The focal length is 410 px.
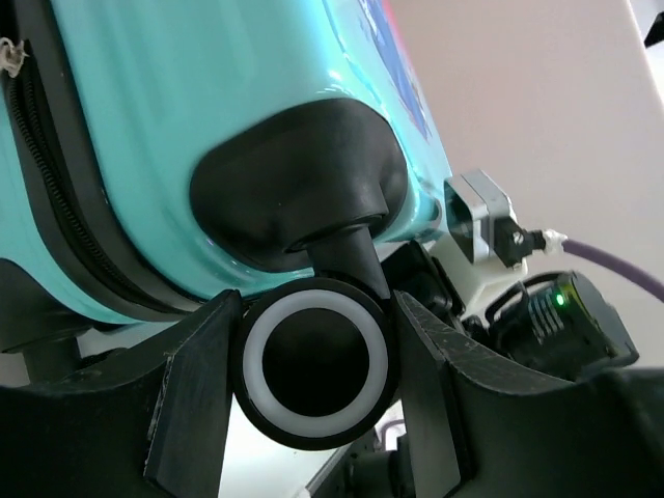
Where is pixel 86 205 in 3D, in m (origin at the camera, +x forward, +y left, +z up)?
(0.153, 0.095, 0.019)

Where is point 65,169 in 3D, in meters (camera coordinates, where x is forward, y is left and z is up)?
(0.157, 0.105, 0.033)

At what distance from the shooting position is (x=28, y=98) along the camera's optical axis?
159 mm

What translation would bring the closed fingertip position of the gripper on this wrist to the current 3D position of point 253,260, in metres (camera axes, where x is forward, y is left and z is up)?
(0.001, 0.024, 0.014)

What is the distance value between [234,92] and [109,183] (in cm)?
6.0

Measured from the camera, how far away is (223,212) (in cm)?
14.1

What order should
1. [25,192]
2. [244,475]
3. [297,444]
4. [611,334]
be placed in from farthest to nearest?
[244,475] → [611,334] → [25,192] → [297,444]

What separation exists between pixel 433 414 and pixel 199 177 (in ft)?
0.34

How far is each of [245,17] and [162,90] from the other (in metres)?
0.04

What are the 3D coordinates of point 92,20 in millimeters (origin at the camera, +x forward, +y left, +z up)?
(148, 89, 87)

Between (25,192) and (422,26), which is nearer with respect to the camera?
(25,192)

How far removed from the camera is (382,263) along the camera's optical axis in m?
0.26

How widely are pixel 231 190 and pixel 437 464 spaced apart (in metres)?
0.10

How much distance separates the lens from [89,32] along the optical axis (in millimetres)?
149

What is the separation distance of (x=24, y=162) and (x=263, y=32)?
0.11m

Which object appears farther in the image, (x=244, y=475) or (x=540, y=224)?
(x=540, y=224)

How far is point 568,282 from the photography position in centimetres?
24.4

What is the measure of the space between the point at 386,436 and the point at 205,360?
23.78 inches

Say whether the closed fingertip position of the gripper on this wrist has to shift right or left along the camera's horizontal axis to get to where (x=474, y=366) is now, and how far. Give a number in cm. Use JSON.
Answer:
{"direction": "right", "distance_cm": 3.3}

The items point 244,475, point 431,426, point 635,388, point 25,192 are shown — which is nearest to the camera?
point 635,388

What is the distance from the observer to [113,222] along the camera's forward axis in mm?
154

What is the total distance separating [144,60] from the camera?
0.467 ft

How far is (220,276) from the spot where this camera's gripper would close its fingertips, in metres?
0.04

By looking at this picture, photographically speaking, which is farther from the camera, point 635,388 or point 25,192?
point 25,192

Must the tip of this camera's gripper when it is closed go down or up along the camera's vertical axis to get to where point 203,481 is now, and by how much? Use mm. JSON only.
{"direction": "down", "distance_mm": 40}

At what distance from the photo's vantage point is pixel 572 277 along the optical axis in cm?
24.8

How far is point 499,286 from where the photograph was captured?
0.747 ft
